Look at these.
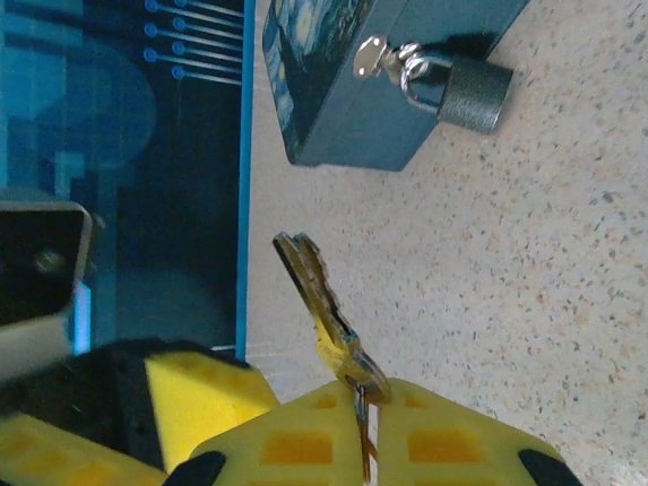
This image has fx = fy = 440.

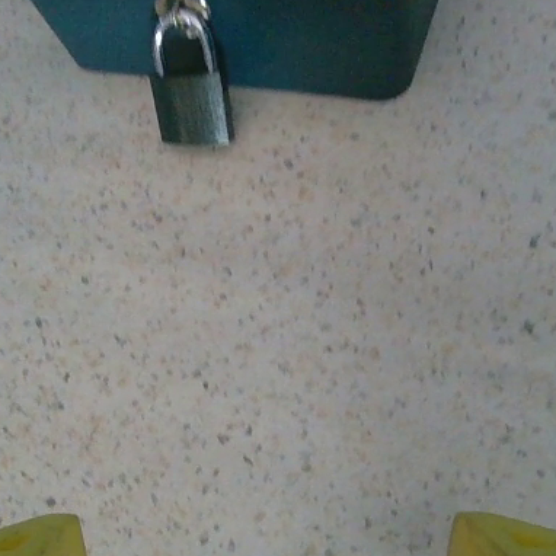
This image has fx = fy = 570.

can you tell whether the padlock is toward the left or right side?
Left.

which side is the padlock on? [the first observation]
Right.

